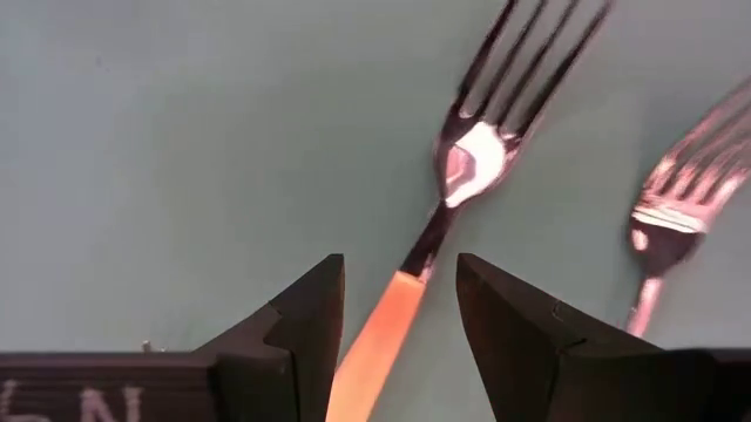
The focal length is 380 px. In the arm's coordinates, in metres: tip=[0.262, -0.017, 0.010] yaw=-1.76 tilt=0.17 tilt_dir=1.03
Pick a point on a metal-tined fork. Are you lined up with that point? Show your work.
Metal-tined fork: at (697, 176)
Spot straight below the gripper: (414, 246)
Gap right in the image ≈ 0.085 m
Gap up in the image ≈ 0.026 m
Image right, in the arm's axes = (cos(yaw), sin(yaw)) = (cos(-1.76), sin(-1.76)) = (-0.188, -0.982)
Image up, in the arm's axes = (-sin(yaw), cos(yaw)) = (0.982, -0.188)
Move = gap right * image right + gap up * image up = 0.085 * (-0.188, -0.982) + 0.026 * (0.982, -0.188) = (0.010, -0.088) m
New position = tip + move = (0.262, -0.017) + (0.010, -0.088) = (0.272, -0.105) m
Distance to move = sqrt(0.010^2 + (-0.088)^2) = 0.089 m
Lined up (within 0.02 m)? 0.089 >= 0.02, so no
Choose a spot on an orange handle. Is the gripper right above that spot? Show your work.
Orange handle: at (366, 365)
Spot straight below the gripper: (414, 246)
Gap right in the image ≈ -0.015 m
Gap up in the image ≈ -0.045 m
Image right, in the arm's axes = (cos(yaw), sin(yaw)) = (cos(-1.76), sin(-1.76)) = (-0.188, -0.982)
Image up, in the arm's axes = (-sin(yaw), cos(yaw)) = (0.982, -0.188)
Move = gap right * image right + gap up * image up = -0.015 * (-0.188, -0.982) + (-0.045) * (0.982, -0.188) = (-0.041, 0.023) m
New position = tip + move = (0.262, -0.017) + (-0.041, 0.023) = (0.221, 0.006) m
Distance to move = sqrt((-0.041)^2 + 0.023^2) = 0.047 m
Lined up (within 0.02 m)? 0.047 >= 0.02, so no
